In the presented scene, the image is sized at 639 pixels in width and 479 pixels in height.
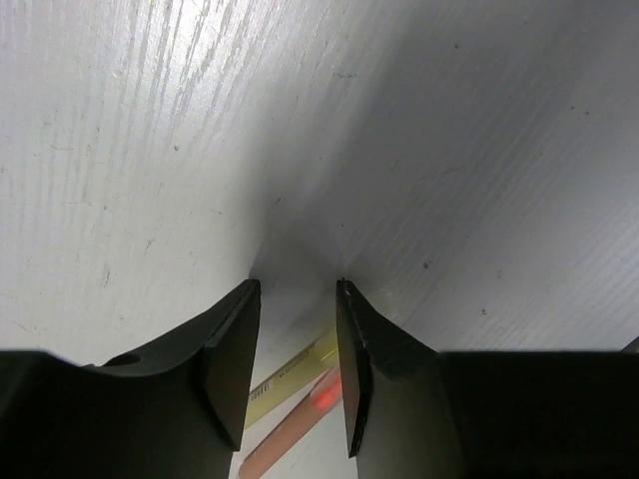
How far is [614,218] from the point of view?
133mm

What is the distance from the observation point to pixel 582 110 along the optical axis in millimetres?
114

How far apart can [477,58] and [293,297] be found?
101mm

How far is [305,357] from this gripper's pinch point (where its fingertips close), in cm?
3.3

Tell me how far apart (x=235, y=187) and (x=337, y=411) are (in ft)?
0.41

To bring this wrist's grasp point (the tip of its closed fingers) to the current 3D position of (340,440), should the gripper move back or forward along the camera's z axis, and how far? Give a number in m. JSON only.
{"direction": "forward", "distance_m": 0.054}

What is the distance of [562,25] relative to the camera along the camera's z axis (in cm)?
10.3

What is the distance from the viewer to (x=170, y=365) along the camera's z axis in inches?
2.62

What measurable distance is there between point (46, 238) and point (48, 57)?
0.207 feet

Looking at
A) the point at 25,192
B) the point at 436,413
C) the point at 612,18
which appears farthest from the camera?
the point at 25,192

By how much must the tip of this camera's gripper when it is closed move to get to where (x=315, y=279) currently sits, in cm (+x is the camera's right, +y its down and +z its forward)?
(0.6, -0.3, -0.1)

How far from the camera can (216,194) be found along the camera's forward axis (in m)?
0.13

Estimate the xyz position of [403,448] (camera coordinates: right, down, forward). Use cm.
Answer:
(1.3, 2.9, 5.6)

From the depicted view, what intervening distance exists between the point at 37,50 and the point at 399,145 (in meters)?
0.11

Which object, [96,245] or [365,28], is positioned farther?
[96,245]

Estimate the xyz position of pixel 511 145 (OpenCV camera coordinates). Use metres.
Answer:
(0.062, -0.030, 0.120)

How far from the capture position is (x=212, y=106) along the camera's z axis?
11.5 centimetres

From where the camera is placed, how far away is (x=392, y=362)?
0.07m

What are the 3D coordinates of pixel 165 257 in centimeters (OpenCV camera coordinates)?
(-5.4, 0.5, 14.3)

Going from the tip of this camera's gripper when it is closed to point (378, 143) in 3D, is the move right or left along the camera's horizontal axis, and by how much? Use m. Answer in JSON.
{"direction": "right", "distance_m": 0.026}

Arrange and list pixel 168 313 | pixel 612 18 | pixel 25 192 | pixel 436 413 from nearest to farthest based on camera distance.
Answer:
pixel 436 413
pixel 612 18
pixel 25 192
pixel 168 313

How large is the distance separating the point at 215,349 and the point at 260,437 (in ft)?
0.46

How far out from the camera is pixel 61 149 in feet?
0.40

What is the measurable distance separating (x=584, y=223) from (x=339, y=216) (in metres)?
0.09

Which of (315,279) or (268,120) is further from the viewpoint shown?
(315,279)

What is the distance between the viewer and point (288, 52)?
0.351 ft

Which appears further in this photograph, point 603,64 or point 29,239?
point 29,239
